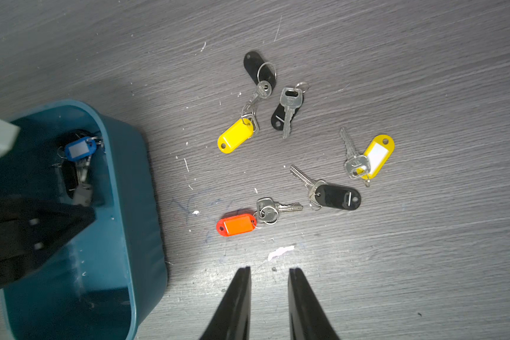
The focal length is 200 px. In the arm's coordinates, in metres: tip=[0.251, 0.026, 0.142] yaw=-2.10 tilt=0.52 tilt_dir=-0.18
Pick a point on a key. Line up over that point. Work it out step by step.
Key: pixel (268, 208)
Going straight down, the gripper lands at: (299, 212)
Offset right in the picture ≈ -0.036 m
Offset up in the picture ≈ 0.003 m
Picture right, in the arm's axes = (cos(yaw), sin(yaw)) = (cos(-2.10), sin(-2.10)) = (-0.505, -0.863)
Picture up, in the arm's axes = (-sin(yaw), cos(yaw)) = (0.863, -0.505)
Move = offset right × picture right + offset up × picture up = -0.036 × (-0.505, -0.863) + 0.003 × (0.863, -0.505) = (0.021, 0.030) m
Target = tip + move = (0.251, 0.026) + (0.021, 0.030) = (0.272, 0.056) m
Distance to move = √(0.021² + 0.030²) = 0.037 m
Lined up to begin with (within 0.02 m)? 0.037 ≥ 0.02, so no
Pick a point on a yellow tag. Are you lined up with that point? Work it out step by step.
Yellow tag: pixel (239, 133)
Going straight down, the gripper lands at: (299, 212)
Offset right in the picture ≈ -0.069 m
Offset up in the picture ≈ 0.085 m
Picture right, in the arm's axes = (cos(yaw), sin(yaw)) = (cos(-2.10), sin(-2.10)) = (-0.505, -0.863)
Picture up, in the arm's axes = (-sin(yaw), cos(yaw)) = (0.863, -0.505)
Move = offset right × picture right + offset up × picture up = -0.069 × (-0.505, -0.863) + 0.085 × (0.863, -0.505) = (0.108, 0.017) m
Target = tip + move = (0.251, 0.026) + (0.108, 0.017) = (0.359, 0.043) m
Distance to move = √(0.108² + 0.017²) = 0.109 m
Lined up (within 0.02 m)? 0.109 ≥ 0.02, so no
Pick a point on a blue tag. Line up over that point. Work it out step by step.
Blue tag: pixel (81, 148)
Going straight down, the gripper lands at: (299, 212)
Offset right in the picture ≈ -0.266 m
Offset up in the picture ≈ 0.068 m
Picture right, in the arm's axes = (cos(yaw), sin(yaw)) = (cos(-2.10), sin(-2.10)) = (-0.505, -0.863)
Picture up, in the arm's axes = (-sin(yaw), cos(yaw)) = (0.863, -0.505)
Move = offset right × picture right + offset up × picture up = -0.266 × (-0.505, -0.863) + 0.068 × (0.863, -0.505) = (0.193, 0.195) m
Target = tip + move = (0.251, 0.026) + (0.193, 0.195) = (0.444, 0.221) m
Distance to move = √(0.193² + 0.195²) = 0.274 m
Lined up to begin with (within 0.02 m)? 0.274 ≥ 0.02, so no
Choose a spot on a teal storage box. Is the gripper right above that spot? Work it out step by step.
Teal storage box: pixel (97, 288)
Going straight down, the gripper lands at: (299, 212)
Offset right in the picture ≈ -0.272 m
Offset up in the picture ≈ -0.108 m
Picture right, in the arm's axes = (cos(yaw), sin(yaw)) = (cos(-2.10), sin(-2.10)) = (-0.505, -0.863)
Picture up, in the arm's axes = (-sin(yaw), cos(yaw)) = (0.863, -0.505)
Move = offset right × picture right + offset up × picture up = -0.272 × (-0.505, -0.863) + (-0.108) × (0.863, -0.505) = (0.044, 0.289) m
Target = tip + move = (0.251, 0.026) + (0.044, 0.289) = (0.295, 0.315) m
Distance to move = √(0.044² + 0.289²) = 0.292 m
Lined up (within 0.02 m)? 0.292 ≥ 0.02, so no
